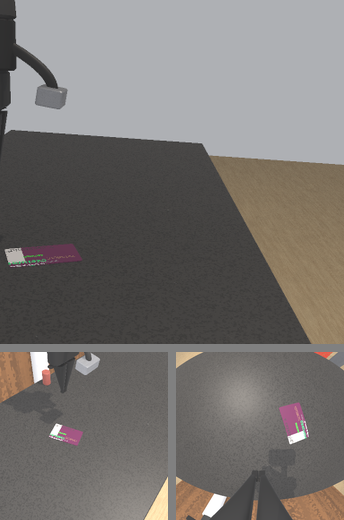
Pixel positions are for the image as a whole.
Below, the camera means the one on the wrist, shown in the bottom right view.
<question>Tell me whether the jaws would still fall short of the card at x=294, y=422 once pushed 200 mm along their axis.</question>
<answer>No.</answer>
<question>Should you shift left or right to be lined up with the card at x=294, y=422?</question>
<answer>Hmm, right.</answer>
